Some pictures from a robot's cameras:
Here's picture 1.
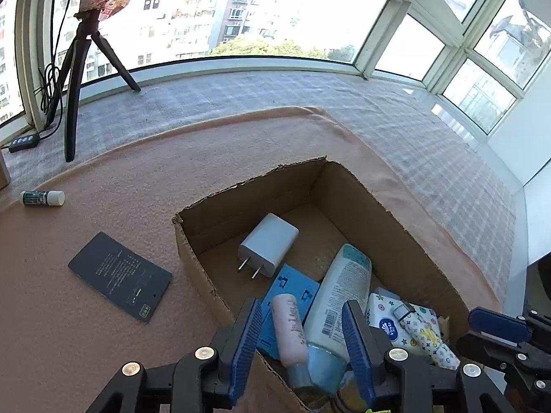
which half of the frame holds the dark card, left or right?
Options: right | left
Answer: left
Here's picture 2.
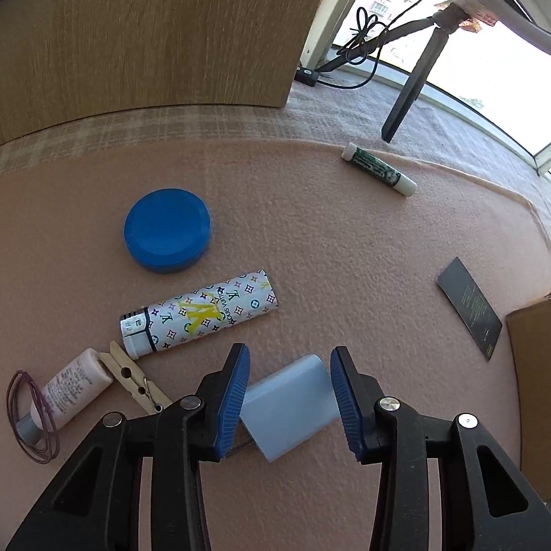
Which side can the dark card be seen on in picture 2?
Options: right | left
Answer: right
